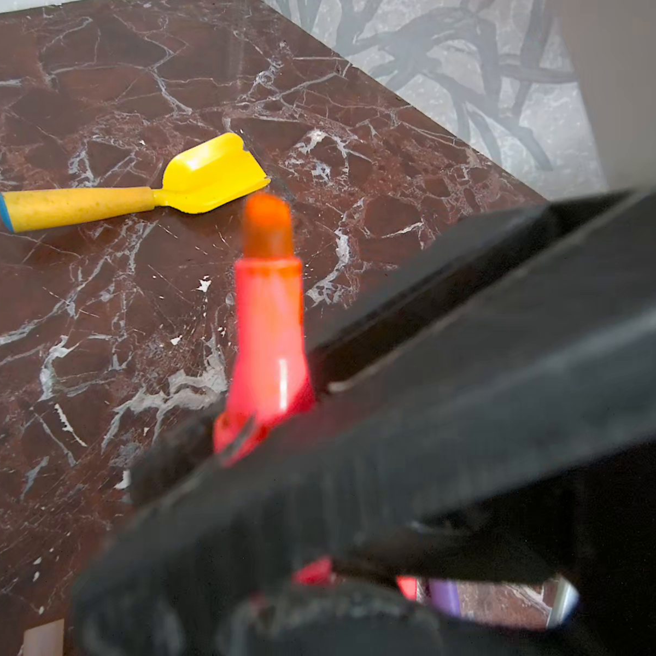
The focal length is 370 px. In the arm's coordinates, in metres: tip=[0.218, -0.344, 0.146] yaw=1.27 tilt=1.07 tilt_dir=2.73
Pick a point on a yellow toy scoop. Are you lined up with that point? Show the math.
Yellow toy scoop: at (214, 171)
Where the gripper would land, going straight down: (243, 568)
Error right in the picture: about -0.050 m
Error up in the picture: about 0.286 m
Picture right, in the arm's axes = (cos(yaw), sin(yaw)) = (cos(1.27), sin(1.27)) = (0.296, 0.955)
Picture up, in the arm's axes = (-sin(yaw), cos(yaw)) = (-0.955, 0.296)
Move = error right * picture right + error up * picture up = -0.050 * (0.296, 0.955) + 0.286 * (-0.955, 0.296) = (-0.288, 0.037) m
New position = tip + move = (0.218, -0.344) + (-0.288, 0.037) = (-0.070, -0.307) m
Length of the move = sqrt((-0.288)^2 + 0.037^2) = 0.290 m
Lined up (within 0.02 m)? 0.290 >= 0.02, so no
